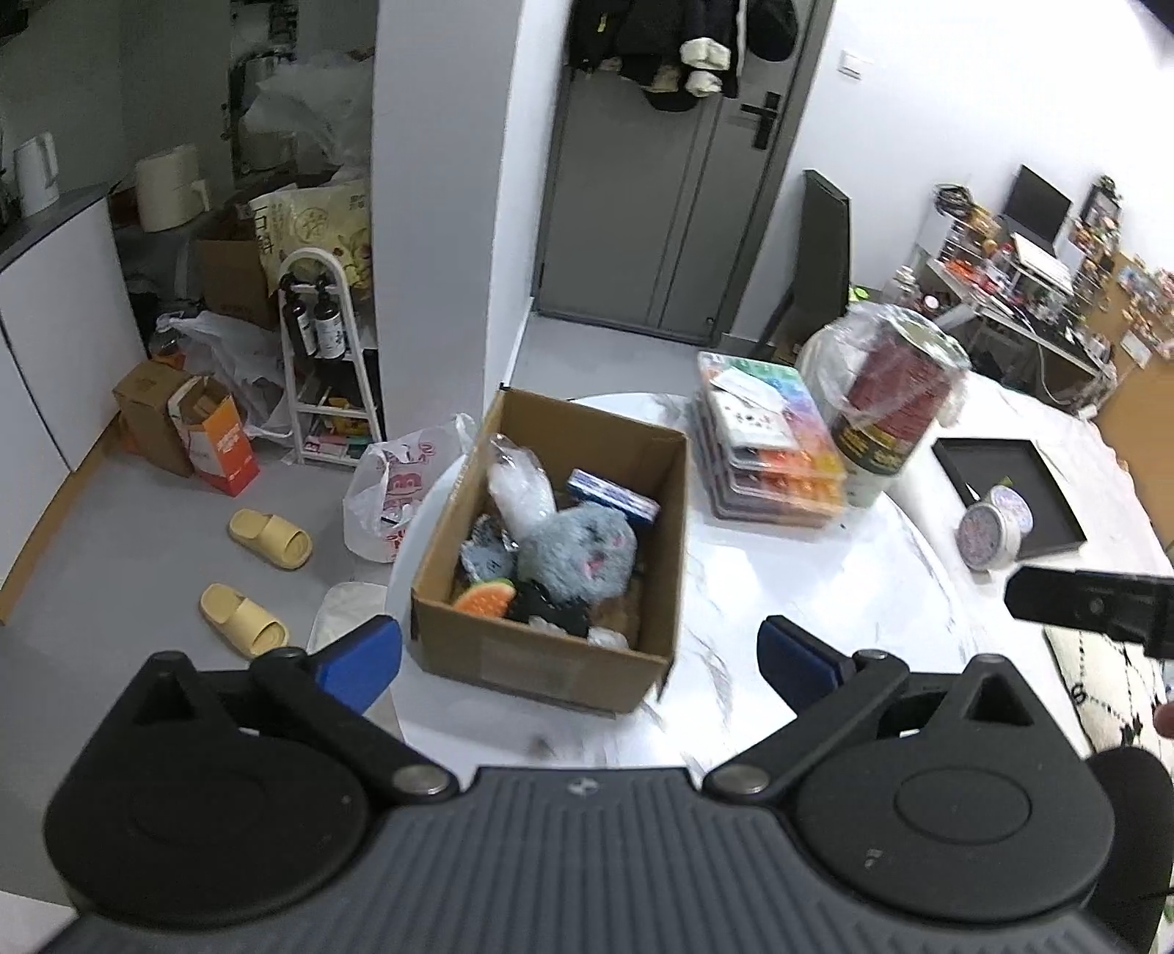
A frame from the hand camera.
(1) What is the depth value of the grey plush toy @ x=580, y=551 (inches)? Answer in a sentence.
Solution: The camera is separated from the grey plush toy @ x=580, y=551 by 14.7 in.
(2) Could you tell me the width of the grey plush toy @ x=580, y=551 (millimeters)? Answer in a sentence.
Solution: The breadth of the grey plush toy @ x=580, y=551 is about 81 mm.
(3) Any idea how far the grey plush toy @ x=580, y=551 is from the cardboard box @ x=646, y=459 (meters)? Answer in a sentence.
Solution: The grey plush toy @ x=580, y=551 and the cardboard box @ x=646, y=459 are 0.116 m apart.
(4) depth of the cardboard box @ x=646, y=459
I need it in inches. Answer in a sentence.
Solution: The cardboard box @ x=646, y=459 is at a depth of 17.7 in.
